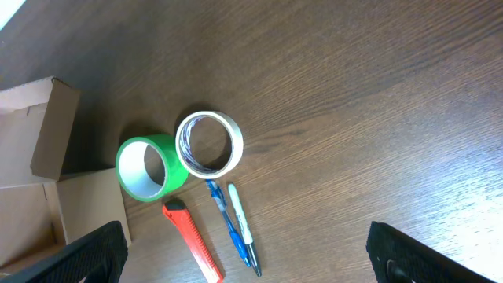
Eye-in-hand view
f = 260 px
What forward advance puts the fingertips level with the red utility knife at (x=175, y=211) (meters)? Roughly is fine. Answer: 0.23 meters
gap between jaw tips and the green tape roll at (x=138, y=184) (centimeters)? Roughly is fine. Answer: 33 centimeters
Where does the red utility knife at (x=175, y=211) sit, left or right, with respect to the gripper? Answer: left
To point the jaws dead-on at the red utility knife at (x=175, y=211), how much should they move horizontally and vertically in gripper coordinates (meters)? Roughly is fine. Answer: left by 0.11 meters / down by 0.18 meters
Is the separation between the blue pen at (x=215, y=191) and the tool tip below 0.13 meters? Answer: no
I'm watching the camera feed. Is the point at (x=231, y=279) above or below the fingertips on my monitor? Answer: below
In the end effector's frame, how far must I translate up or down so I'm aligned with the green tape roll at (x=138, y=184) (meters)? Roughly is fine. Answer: down by 0.14 meters
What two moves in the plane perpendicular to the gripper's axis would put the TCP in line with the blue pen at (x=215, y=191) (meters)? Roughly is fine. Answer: left by 0.05 meters / down by 0.14 meters
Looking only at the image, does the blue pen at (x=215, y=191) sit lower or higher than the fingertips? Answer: higher
